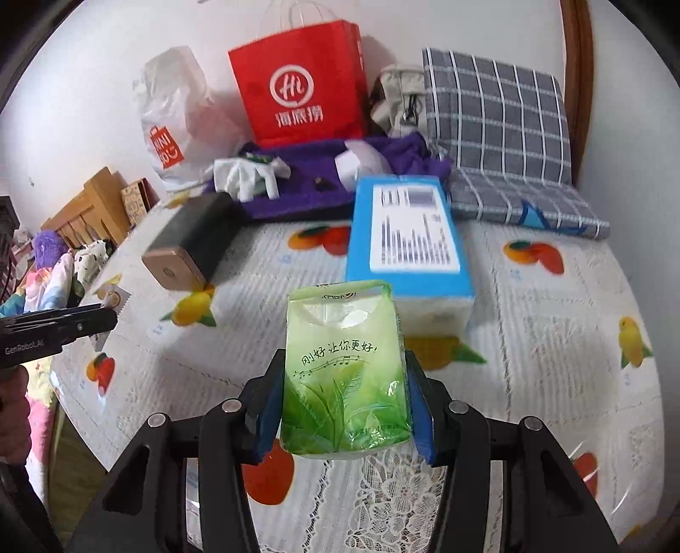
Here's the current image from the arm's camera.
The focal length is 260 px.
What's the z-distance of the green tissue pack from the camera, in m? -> 0.099 m
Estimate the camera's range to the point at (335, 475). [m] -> 0.144 m
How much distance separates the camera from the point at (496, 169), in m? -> 0.336 m
